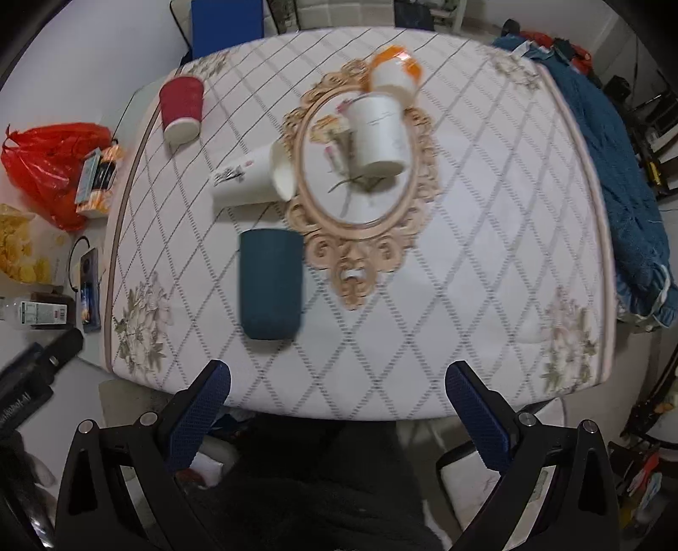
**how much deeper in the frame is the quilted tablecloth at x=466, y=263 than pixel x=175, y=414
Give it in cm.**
21.1

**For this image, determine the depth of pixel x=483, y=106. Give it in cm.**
29.2

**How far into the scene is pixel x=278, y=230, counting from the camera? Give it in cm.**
23.6

